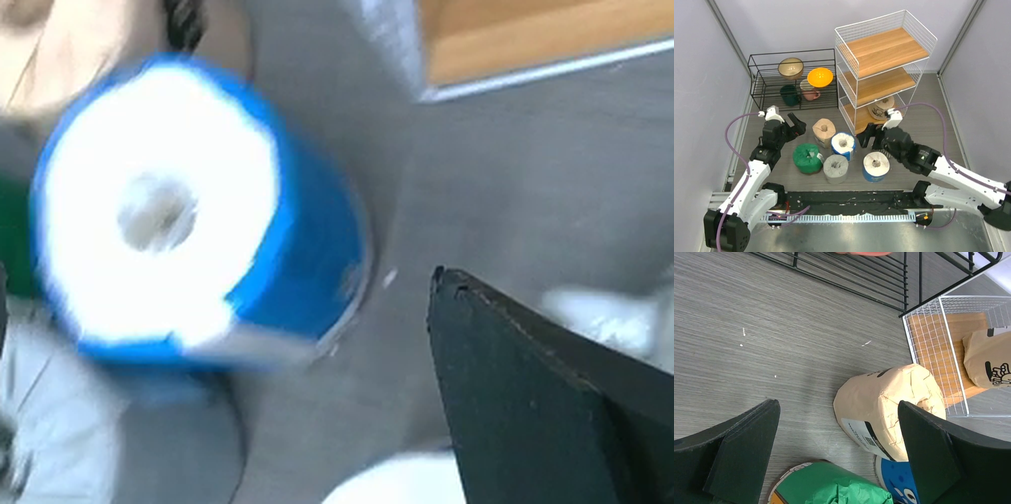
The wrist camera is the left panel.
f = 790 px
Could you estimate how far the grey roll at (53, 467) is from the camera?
263 mm

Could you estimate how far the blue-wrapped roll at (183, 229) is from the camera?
275 mm

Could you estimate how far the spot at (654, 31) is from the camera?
329 mm

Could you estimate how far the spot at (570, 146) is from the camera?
340 mm

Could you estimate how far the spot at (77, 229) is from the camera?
282 mm

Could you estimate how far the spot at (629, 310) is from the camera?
260 mm

